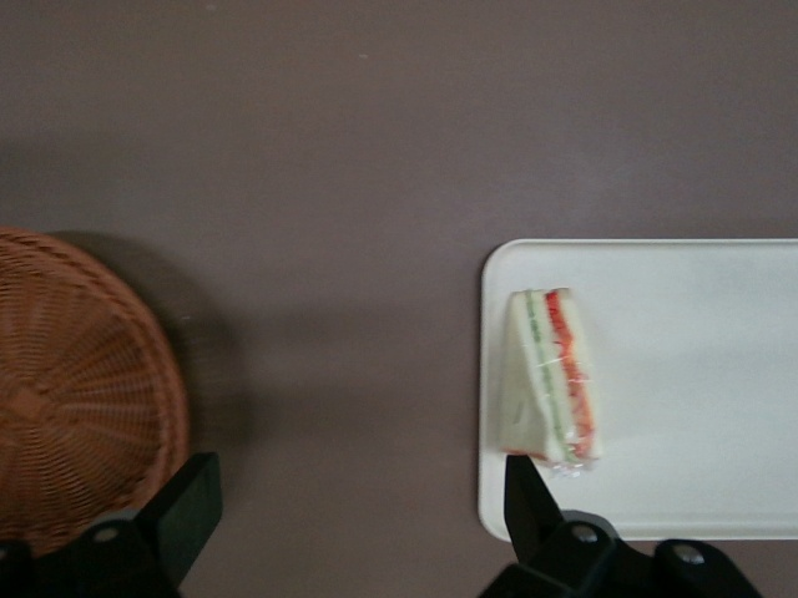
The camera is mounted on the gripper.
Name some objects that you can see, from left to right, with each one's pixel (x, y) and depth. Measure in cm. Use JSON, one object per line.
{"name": "brown wicker basket", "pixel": [94, 404], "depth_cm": 40.3}
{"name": "wrapped sandwich", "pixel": [548, 415], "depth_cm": 33.5}
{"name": "white tray", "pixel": [693, 344], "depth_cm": 41.7}

